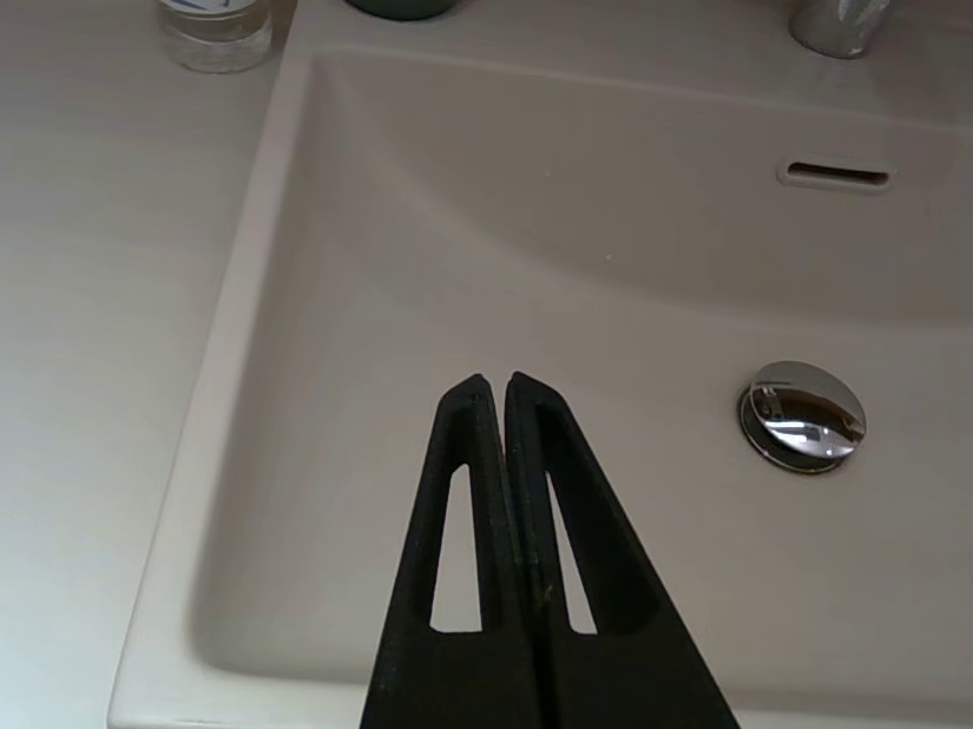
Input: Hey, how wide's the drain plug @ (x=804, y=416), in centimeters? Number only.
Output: 6.2
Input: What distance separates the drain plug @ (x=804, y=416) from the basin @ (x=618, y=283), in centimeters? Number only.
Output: 12.3
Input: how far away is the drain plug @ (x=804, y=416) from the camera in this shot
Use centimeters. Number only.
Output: 39.7
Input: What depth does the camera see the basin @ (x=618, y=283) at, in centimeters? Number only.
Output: 43.7
